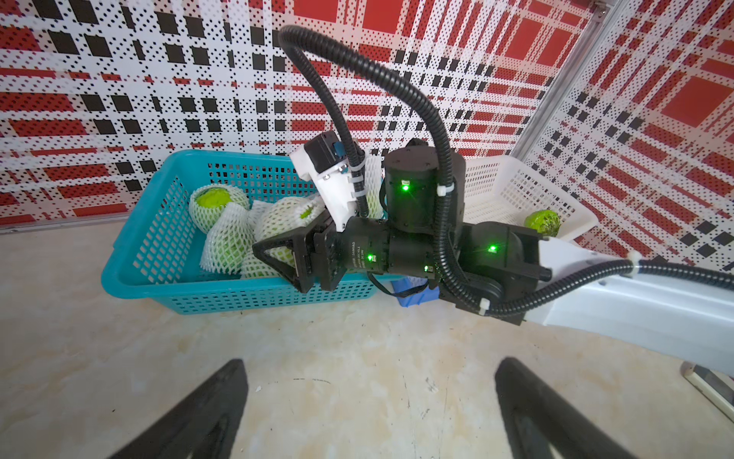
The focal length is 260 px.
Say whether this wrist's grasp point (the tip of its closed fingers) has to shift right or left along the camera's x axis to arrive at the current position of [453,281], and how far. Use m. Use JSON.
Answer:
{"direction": "right", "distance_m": 0.065}

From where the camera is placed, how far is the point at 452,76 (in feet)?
1.903

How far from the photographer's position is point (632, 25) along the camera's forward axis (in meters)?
0.584

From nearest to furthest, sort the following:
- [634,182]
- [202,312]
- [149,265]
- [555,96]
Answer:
[149,265] < [202,312] < [634,182] < [555,96]

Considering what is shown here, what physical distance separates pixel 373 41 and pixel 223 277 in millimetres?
448

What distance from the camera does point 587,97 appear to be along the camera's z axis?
26.60 inches

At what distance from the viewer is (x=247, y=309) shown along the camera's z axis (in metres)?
0.370

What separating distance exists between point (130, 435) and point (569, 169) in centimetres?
100.0

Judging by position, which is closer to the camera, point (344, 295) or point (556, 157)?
point (344, 295)

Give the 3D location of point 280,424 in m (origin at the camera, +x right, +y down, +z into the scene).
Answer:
(-0.104, 0.211, 0.295)

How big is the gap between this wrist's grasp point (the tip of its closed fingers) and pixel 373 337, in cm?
31.1

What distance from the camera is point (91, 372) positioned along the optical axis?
290 millimetres

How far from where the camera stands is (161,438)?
6.1 cm

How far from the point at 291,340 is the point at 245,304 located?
78mm

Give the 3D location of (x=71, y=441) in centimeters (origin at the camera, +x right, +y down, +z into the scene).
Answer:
(-29.4, 19.6, 25.2)

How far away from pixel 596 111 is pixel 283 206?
2.626 feet

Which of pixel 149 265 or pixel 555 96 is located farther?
pixel 555 96

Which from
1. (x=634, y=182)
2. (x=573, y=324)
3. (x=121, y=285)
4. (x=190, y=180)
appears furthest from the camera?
(x=634, y=182)

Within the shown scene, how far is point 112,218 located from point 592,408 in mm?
819

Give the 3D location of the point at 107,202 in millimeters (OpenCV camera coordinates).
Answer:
(-460, -39, 449)

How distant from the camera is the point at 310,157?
24.6cm

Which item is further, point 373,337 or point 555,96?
point 555,96

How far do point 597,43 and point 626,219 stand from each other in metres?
0.413

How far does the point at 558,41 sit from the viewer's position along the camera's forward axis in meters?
0.627

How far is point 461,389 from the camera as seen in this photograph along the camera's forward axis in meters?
0.363

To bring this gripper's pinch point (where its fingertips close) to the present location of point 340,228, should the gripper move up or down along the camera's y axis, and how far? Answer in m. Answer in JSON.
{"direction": "up", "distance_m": 0.048}

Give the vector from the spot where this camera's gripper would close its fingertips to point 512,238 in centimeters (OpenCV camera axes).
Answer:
(12.0, -4.1, 12.4)
